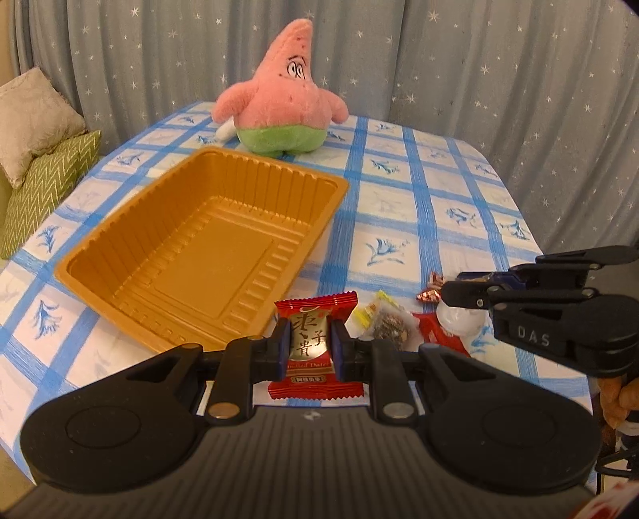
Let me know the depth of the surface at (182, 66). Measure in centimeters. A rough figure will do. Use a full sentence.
From the lens, the surface at (182, 66) is about 70 centimeters away.
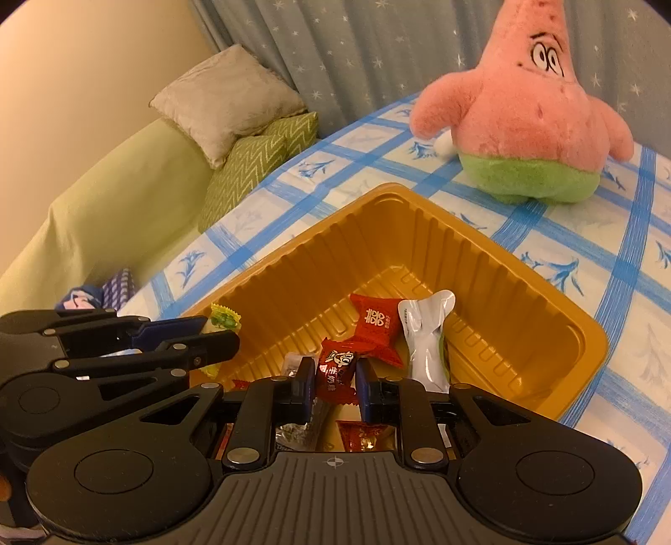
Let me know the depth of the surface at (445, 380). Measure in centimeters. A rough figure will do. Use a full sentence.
From the lens, the surface at (445, 380) is about 18 centimeters away.
